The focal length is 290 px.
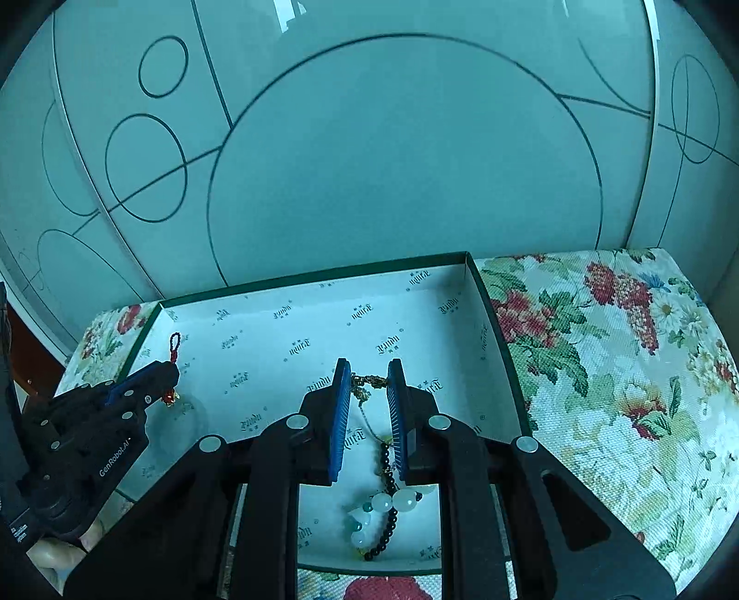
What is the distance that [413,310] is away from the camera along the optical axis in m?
0.23

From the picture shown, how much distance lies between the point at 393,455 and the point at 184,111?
0.35 metres

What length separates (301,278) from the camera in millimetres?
240

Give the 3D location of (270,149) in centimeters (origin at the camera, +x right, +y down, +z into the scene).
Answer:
(-9.4, -14.1, 23.1)

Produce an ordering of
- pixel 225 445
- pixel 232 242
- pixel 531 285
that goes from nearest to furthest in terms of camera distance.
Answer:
pixel 225 445, pixel 531 285, pixel 232 242

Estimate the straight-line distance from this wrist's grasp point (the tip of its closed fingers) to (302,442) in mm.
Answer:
60

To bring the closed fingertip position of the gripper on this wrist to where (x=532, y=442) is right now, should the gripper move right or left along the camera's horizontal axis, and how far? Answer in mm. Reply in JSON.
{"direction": "right", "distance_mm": 45}

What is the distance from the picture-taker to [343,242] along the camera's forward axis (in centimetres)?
30.3

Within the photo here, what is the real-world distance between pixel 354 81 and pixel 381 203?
12.4 cm

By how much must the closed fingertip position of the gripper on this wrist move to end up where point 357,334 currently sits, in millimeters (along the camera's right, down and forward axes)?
(-11, -8, 93)

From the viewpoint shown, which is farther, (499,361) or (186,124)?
(186,124)

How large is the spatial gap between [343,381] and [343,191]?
0.21 meters

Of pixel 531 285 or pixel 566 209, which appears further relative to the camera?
pixel 566 209

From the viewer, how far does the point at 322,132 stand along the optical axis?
221mm

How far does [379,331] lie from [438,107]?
0.20 metres

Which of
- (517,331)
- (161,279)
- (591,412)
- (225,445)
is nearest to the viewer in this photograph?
(225,445)

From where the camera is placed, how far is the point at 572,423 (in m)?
0.14

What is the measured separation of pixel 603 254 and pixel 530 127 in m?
0.16

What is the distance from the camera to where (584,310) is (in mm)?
192

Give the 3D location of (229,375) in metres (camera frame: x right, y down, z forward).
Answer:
(-0.120, 0.066, 0.215)

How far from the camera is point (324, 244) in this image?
1.008 feet

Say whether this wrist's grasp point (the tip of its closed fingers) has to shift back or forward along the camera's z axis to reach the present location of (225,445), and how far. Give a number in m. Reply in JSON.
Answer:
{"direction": "back", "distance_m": 0.064}

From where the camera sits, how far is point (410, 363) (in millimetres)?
195

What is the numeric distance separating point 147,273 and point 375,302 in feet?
1.23

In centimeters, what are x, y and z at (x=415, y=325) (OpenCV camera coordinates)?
(3.5, 2.1, 21.7)

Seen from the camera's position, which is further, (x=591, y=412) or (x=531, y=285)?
(x=531, y=285)

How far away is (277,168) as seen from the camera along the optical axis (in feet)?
0.81
